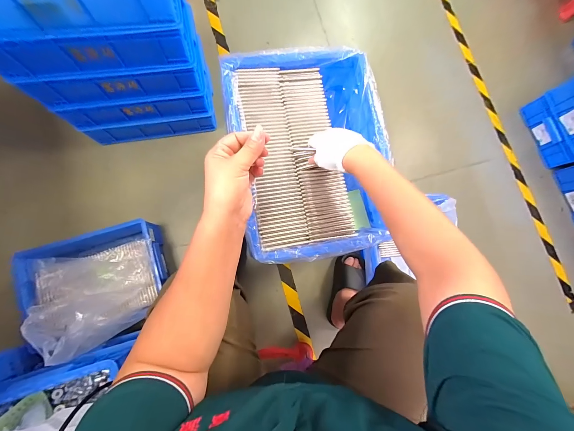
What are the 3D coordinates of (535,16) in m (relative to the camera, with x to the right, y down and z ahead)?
(1.101, -0.882, 1.083)

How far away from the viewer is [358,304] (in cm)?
48.2

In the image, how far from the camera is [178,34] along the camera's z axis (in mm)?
509

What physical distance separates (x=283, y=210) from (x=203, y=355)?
10.45 inches

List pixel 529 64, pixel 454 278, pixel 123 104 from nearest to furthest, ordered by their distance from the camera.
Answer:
pixel 454 278 < pixel 123 104 < pixel 529 64

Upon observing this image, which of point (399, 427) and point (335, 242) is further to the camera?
point (335, 242)

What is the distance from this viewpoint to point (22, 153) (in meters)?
0.879

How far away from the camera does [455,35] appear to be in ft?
3.371

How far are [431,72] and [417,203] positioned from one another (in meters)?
1.053

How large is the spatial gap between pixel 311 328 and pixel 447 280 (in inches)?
23.86

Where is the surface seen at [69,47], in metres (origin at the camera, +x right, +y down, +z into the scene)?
(-0.442, -0.342, 0.496)

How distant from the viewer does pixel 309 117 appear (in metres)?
0.519

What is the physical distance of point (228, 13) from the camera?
972 mm

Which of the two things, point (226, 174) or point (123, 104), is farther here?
point (123, 104)

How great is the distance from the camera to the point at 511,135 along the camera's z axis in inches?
42.56

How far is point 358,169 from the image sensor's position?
0.363 m

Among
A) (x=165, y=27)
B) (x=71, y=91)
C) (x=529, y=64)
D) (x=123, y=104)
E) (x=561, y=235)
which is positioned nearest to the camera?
(x=165, y=27)

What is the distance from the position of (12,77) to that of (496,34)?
73.17 inches

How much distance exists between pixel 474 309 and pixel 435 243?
3.54 inches

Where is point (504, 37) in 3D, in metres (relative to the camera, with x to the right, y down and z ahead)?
(1.055, -0.863, 1.186)

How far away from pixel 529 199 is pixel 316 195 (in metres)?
1.030

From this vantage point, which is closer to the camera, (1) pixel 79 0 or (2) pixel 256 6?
(1) pixel 79 0

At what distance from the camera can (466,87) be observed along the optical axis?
3.277 feet
